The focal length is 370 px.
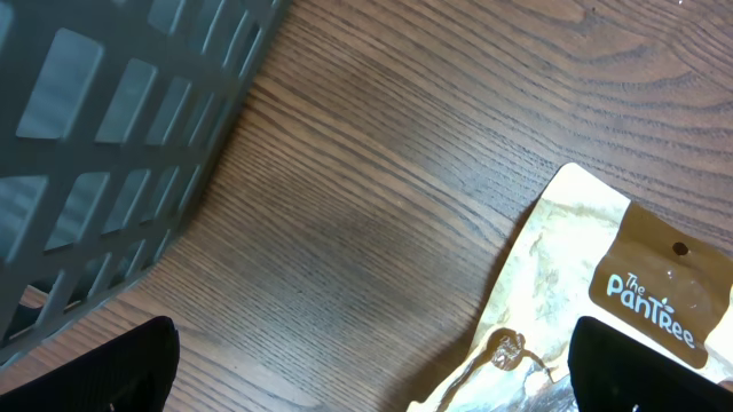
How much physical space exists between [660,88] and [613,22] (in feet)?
0.151

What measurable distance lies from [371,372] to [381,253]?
7.8 cm

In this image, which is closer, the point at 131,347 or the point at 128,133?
the point at 131,347

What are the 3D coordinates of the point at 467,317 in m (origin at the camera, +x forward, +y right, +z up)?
(0.228, 0.061, -0.068)

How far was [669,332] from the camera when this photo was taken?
193 millimetres

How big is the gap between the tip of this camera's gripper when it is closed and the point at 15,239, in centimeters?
9.9

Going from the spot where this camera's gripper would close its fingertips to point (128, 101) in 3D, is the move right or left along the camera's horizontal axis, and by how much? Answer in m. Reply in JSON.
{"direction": "left", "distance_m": 0.075}

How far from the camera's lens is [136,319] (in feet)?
0.805

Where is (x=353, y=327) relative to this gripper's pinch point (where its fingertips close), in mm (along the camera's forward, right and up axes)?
(139, -9, -42)

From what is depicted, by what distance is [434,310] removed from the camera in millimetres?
229

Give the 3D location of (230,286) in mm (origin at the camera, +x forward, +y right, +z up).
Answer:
(238, -88, -51)

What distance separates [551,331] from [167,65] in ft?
0.709

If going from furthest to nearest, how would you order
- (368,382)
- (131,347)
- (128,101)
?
(368,382) > (128,101) > (131,347)

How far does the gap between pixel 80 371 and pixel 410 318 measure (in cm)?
18.7

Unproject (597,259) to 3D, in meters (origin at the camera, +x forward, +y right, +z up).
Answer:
(0.198, 0.123, -0.028)

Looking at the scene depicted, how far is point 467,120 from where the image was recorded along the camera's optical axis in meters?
0.217

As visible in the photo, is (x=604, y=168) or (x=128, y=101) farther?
(x=604, y=168)

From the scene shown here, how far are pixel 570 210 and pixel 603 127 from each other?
5.2 cm

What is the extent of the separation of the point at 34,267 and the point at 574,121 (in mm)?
251

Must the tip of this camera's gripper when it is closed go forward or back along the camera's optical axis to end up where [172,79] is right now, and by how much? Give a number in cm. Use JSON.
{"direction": "forward", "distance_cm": 4.1}

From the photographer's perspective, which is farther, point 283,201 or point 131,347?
point 283,201

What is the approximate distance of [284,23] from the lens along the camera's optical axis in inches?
8.67

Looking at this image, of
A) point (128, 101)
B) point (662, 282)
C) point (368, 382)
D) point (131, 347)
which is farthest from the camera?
point (368, 382)

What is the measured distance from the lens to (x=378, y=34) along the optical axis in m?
0.217

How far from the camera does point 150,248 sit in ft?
0.652

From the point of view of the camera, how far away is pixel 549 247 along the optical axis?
205 millimetres

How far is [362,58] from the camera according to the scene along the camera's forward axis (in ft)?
0.717
